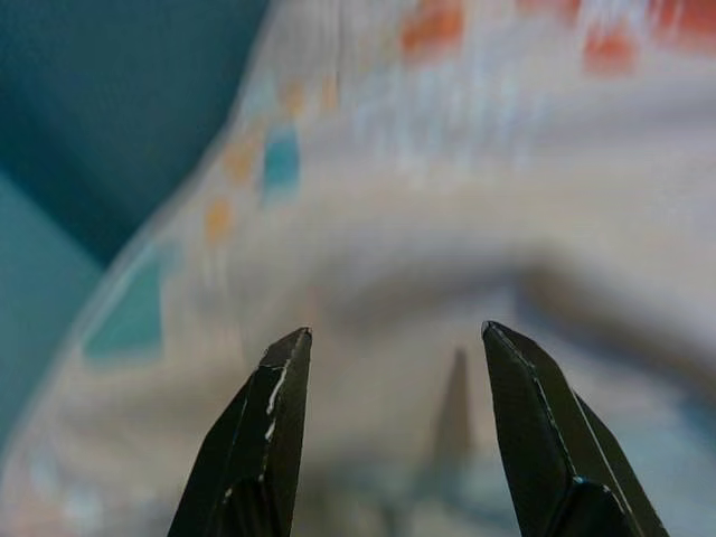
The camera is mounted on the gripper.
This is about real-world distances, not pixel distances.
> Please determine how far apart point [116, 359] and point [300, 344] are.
Approximately 8.0 cm.
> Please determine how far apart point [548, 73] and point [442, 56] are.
Approximately 3.9 cm.
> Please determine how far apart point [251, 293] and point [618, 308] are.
Approximately 10.3 cm.
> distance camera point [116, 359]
Approximately 14.8 cm.
